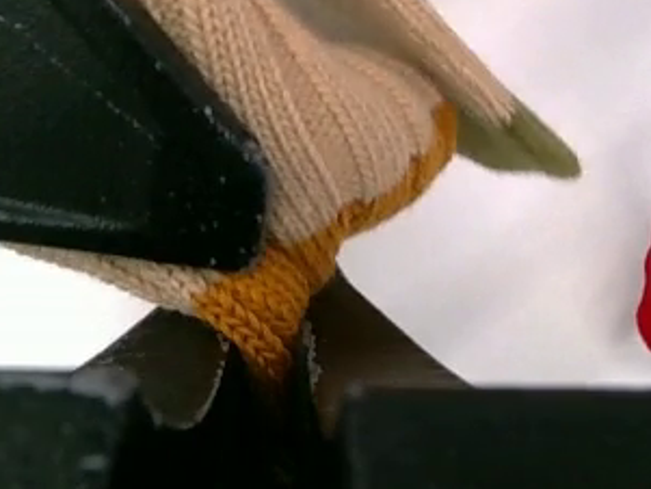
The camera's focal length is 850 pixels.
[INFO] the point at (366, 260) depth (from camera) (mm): 327
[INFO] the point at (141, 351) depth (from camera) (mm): 89
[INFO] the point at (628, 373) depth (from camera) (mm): 312
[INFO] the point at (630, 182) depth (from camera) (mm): 339
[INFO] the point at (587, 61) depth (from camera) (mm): 359
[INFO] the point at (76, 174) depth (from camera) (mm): 82
